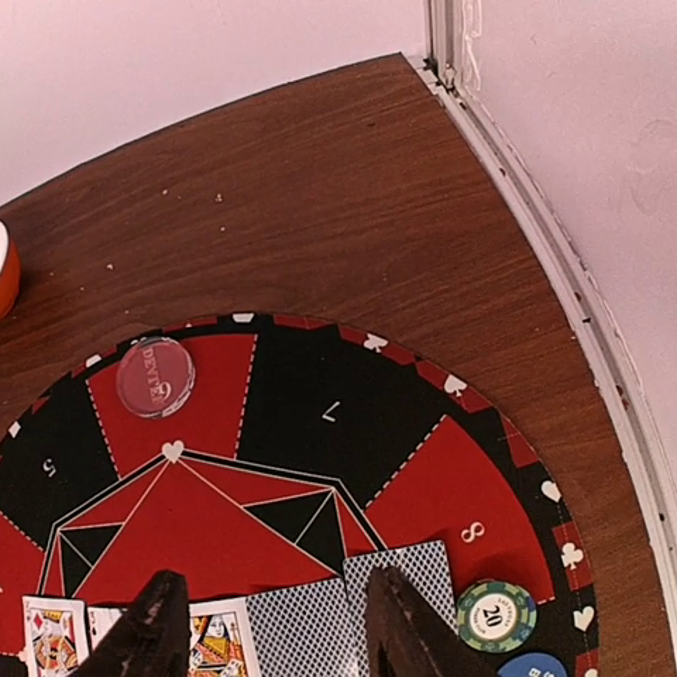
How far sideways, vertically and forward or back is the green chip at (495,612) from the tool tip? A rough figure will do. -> 119 mm right / 132 mm down / 68 mm forward.
